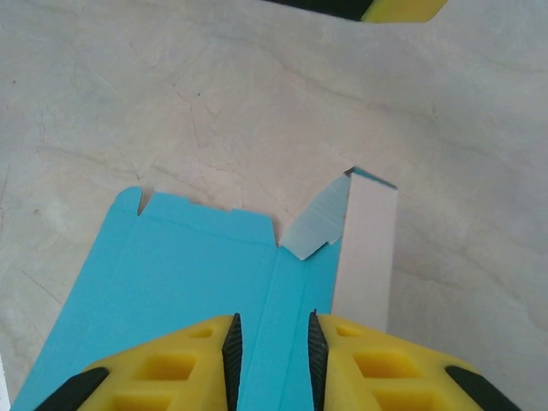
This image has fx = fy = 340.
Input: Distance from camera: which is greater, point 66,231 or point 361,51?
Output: point 361,51
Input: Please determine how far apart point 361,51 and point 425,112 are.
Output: about 11.0 centimetres
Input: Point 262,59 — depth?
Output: about 39.4 centimetres
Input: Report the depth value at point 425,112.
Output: about 34.8 centimetres
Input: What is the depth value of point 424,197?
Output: about 30.4 centimetres
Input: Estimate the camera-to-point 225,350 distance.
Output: about 7.2 centimetres
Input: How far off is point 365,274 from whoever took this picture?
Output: about 14.3 centimetres
